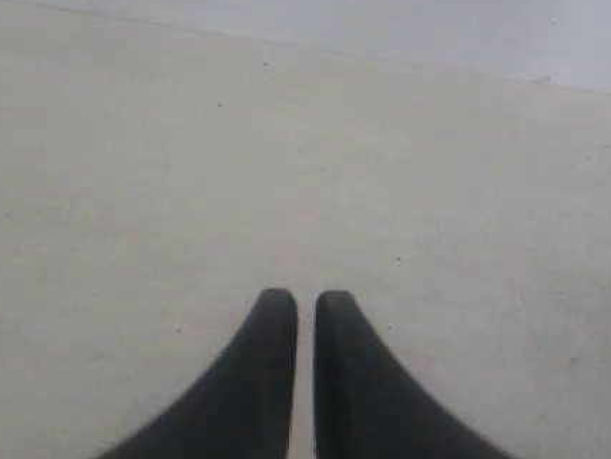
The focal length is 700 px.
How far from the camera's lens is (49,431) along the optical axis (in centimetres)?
31.3

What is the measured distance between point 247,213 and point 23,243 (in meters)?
0.135

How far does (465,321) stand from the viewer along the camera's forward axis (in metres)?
0.416

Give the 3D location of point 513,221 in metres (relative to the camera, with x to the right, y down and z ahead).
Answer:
(0.152, -0.006, 0.512)

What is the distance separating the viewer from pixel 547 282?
46.1 cm

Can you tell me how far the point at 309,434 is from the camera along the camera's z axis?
1.110ft

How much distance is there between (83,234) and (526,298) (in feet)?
0.896

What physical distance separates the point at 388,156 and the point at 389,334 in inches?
7.74

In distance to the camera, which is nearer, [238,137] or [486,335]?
[486,335]

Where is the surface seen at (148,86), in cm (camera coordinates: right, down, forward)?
(-12.8, -11.7, 56.8)

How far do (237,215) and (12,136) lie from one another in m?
0.165

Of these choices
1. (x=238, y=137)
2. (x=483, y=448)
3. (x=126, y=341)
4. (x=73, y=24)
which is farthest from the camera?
(x=73, y=24)

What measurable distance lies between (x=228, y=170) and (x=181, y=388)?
0.192 m

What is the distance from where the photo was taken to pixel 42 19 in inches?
24.67

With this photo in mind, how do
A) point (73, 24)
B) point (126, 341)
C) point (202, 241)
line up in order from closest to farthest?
point (126, 341)
point (202, 241)
point (73, 24)

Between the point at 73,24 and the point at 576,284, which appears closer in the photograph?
the point at 576,284

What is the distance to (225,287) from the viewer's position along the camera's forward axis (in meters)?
0.402

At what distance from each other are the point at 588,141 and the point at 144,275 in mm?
442

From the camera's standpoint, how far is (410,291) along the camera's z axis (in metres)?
0.428

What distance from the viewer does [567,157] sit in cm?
60.8

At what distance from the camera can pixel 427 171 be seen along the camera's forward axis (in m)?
0.545

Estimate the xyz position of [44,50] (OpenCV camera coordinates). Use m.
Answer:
(-0.217, -0.149, 0.583)

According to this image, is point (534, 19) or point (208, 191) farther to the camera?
point (534, 19)
